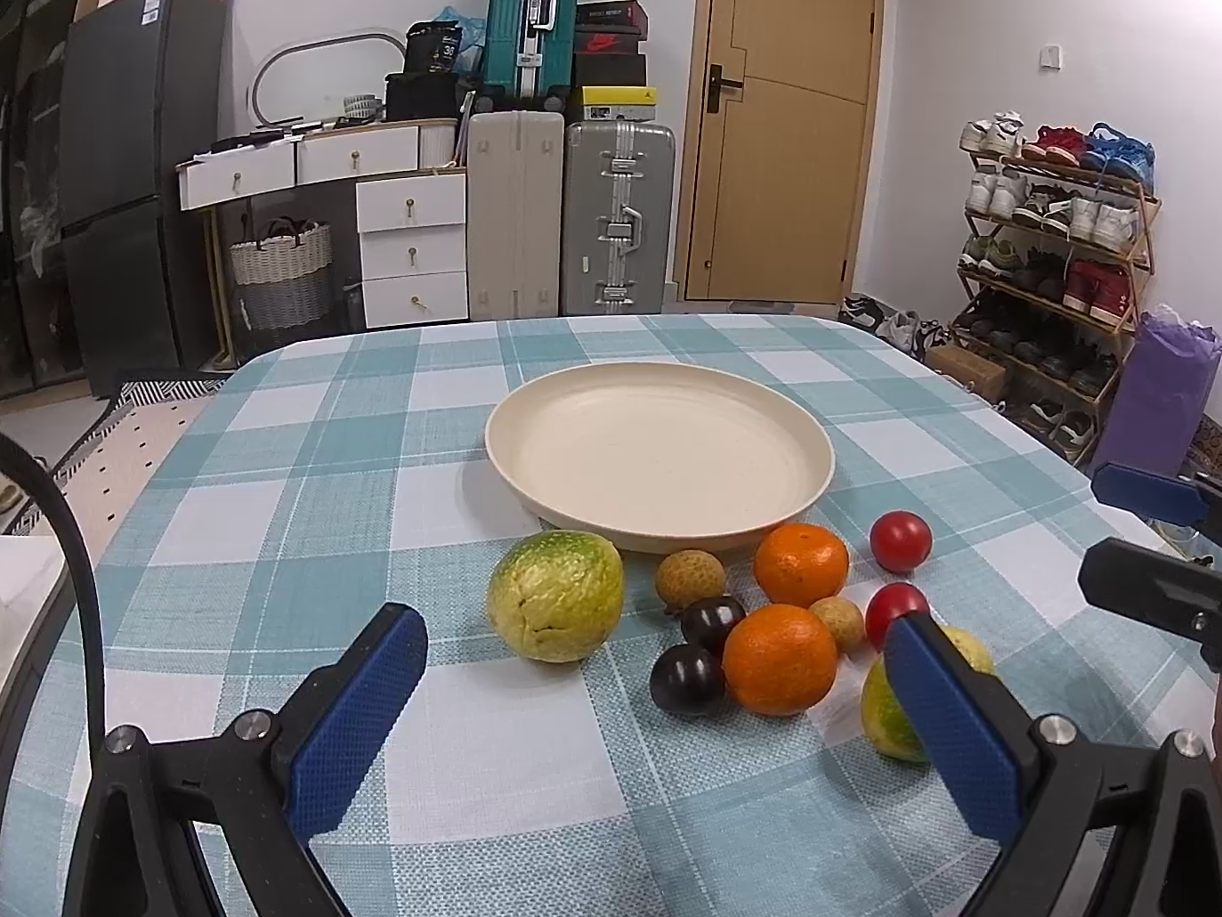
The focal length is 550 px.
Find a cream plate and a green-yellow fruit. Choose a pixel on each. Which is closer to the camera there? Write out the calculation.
Cream plate: pixel (656, 457), depth ≈ 32.9 cm
Green-yellow fruit: pixel (557, 589), depth ≈ 17.8 cm
Depths: 17.8 < 32.9
Closer to the camera: green-yellow fruit
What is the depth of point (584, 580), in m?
0.182
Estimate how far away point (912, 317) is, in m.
2.041
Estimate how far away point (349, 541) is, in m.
0.245
